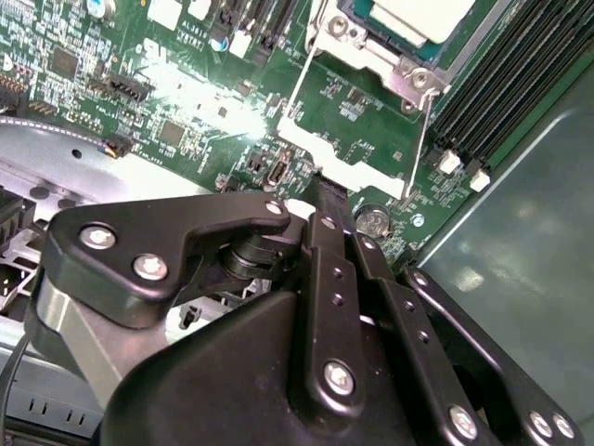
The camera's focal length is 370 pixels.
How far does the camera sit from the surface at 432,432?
Estimated at 2.5 in.
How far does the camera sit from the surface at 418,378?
Estimated at 2.9 in.
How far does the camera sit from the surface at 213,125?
Estimated at 7.6 in.
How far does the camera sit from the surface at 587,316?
Estimated at 5.1 in.
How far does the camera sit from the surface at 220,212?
Estimated at 3.9 in.
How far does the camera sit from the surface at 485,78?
Estimated at 6.9 in.
